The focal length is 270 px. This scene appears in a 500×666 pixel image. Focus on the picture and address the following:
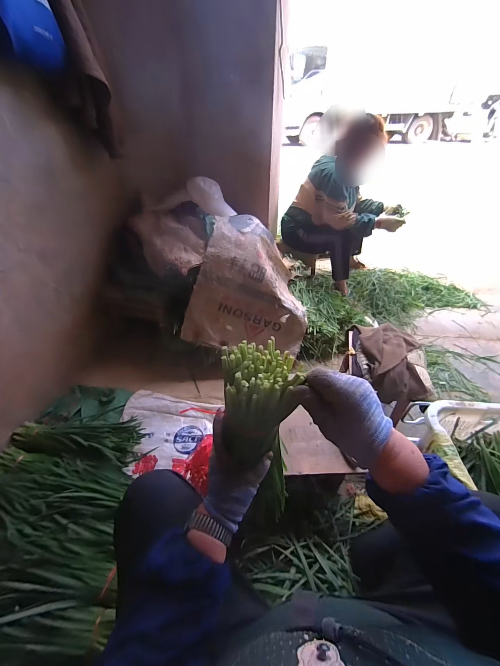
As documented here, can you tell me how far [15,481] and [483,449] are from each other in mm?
1352

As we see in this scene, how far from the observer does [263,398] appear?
0.318 metres

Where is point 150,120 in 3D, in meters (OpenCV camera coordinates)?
(-0.434, -0.923, 1.183)

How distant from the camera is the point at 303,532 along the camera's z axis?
725mm

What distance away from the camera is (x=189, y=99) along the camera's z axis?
4.059 feet

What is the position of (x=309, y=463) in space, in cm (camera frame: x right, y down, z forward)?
(15.9, 35.0, 72.8)

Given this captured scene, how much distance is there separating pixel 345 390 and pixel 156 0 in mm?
1545

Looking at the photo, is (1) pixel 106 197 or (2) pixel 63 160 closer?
(2) pixel 63 160

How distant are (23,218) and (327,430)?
1191mm

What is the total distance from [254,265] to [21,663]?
1.304 metres

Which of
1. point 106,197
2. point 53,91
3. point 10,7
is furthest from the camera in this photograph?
point 106,197

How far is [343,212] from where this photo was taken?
60.28 inches

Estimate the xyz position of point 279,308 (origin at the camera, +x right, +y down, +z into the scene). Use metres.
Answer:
(0.132, -0.109, 1.229)

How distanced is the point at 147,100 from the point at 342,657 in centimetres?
163.6

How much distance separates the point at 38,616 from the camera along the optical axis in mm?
639

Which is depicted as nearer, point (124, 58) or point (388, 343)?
point (388, 343)

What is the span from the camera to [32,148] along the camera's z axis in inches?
36.98

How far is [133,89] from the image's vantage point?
109.8 centimetres

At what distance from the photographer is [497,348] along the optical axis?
149.1 centimetres

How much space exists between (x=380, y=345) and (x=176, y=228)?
1.018m

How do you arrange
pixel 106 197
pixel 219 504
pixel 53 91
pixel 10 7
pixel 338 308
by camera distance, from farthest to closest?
pixel 338 308 > pixel 106 197 > pixel 53 91 > pixel 10 7 > pixel 219 504

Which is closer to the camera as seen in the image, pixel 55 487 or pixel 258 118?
pixel 55 487

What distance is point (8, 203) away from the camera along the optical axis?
89.7cm
